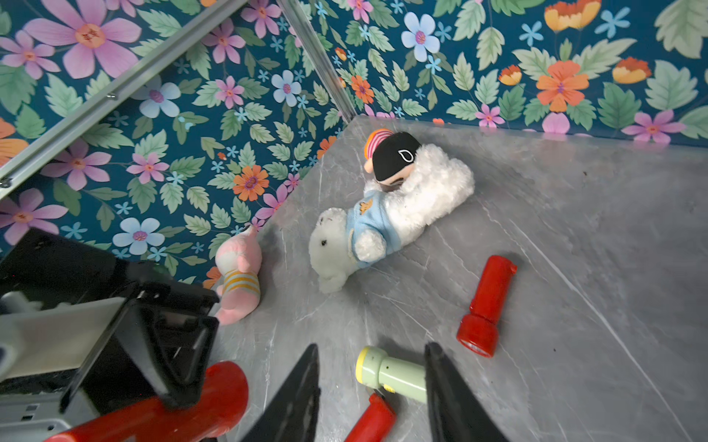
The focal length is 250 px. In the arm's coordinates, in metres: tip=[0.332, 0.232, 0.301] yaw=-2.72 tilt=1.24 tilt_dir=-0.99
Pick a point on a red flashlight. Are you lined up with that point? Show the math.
Red flashlight: at (478, 333)
Spot straight below the gripper: (471, 425)
Gap right in the picture ≈ 0.033 m
Gap up in the picture ≈ 0.077 m
Picture right, in the arm's axes = (cos(yaw), sin(yaw)) = (cos(-2.72), sin(-2.72)) = (-0.912, -0.409)
Picture up, in the arm's axes = (-sin(yaw), cos(yaw)) = (0.409, -0.912)
Move = gap right × picture right + gap up × picture up = 0.033 × (-0.912, -0.409) + 0.077 × (0.409, -0.912) = (0.001, -0.084) m
Target = tip + move = (0.332, 0.232) + (0.001, -0.084) = (0.333, 0.148) m
Length of the move = √(0.001² + (-0.084)²) = 0.084 m
Lined up (within 0.02 m)? 0.084 ≥ 0.02, so no
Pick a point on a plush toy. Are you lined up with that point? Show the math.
Plush toy: at (370, 220)
Spot straight below the gripper: (471, 425)
Gap right in the picture ≈ -0.078 m
Gap up in the picture ≈ 0.236 m
Picture right, in the arm's axes = (cos(yaw), sin(yaw)) = (cos(-2.72), sin(-2.72)) = (-0.912, -0.409)
Picture up, in the arm's axes = (-sin(yaw), cos(yaw)) = (0.409, -0.912)
Move = gap right × picture right + gap up × picture up = -0.078 × (-0.912, -0.409) + 0.236 × (0.409, -0.912) = (0.168, -0.183) m
Target = tip + move = (0.332, 0.232) + (0.168, -0.183) = (0.500, 0.049) m
Length of the move = √(0.168² + (-0.183)²) = 0.248 m
Lined up (within 0.02 m)? 0.248 ≥ 0.02, so no
